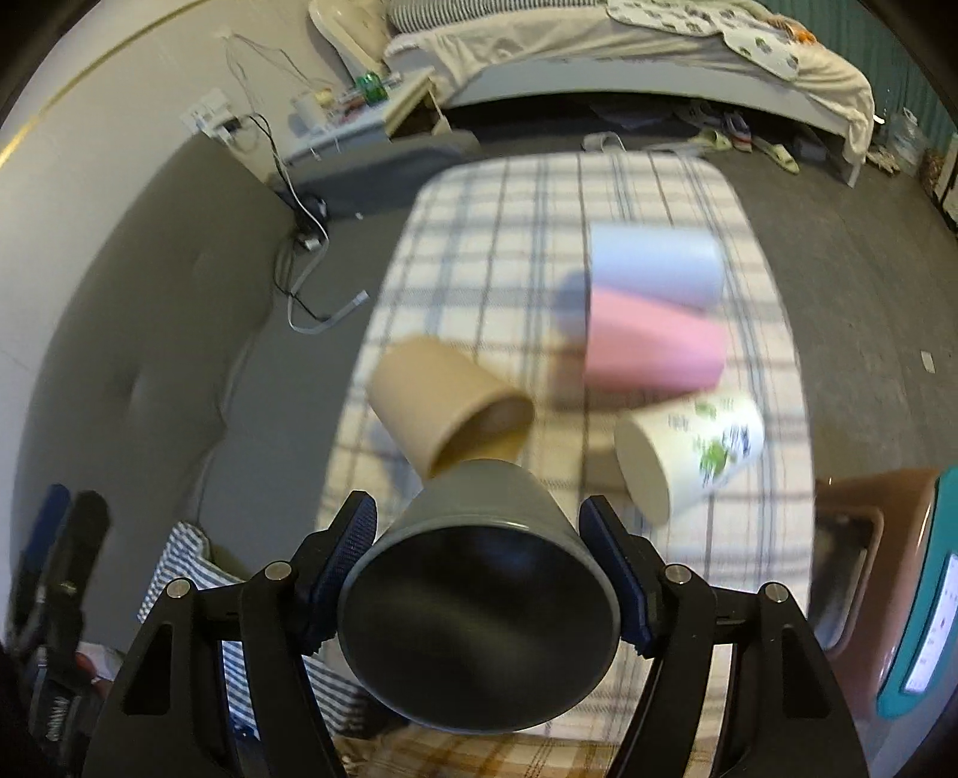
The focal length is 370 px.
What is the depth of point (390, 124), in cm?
79.4
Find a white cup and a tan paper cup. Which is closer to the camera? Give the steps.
White cup: pixel (680, 449), depth ≈ 16.9 cm
Tan paper cup: pixel (443, 409), depth ≈ 19.8 cm
Comparison: 16.9 < 19.8
Closer to the camera: white cup
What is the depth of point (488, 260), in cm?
34.7
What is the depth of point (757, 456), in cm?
17.8
